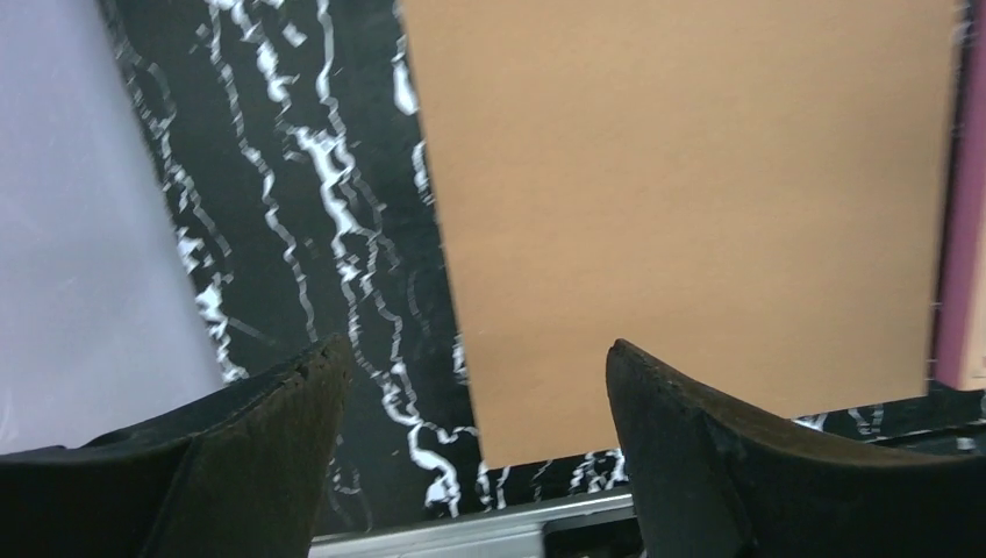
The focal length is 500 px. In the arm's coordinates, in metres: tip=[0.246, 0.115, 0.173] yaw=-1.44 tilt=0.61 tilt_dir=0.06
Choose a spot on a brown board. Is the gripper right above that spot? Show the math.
Brown board: at (686, 148)
Spot straight below the gripper: (465, 245)
Error right in the picture: about 0.127 m
Error up in the picture: about 0.057 m
Picture right, in the arm's axes = (cos(yaw), sin(yaw)) = (cos(-1.44), sin(-1.44)) = (0.130, -0.991)
Picture up, in the arm's axes = (-sin(yaw), cos(yaw)) = (0.991, 0.130)
Move = error right * picture right + error up * picture up = 0.127 * (0.130, -0.991) + 0.057 * (0.991, 0.130) = (0.073, -0.118) m
New position = tip + move = (0.246, 0.115) + (0.073, -0.118) = (0.319, -0.003) m
Length of the move = sqrt(0.073^2 + (-0.118)^2) = 0.139 m
Lined up (within 0.02 m)? 0.139 >= 0.02, so no
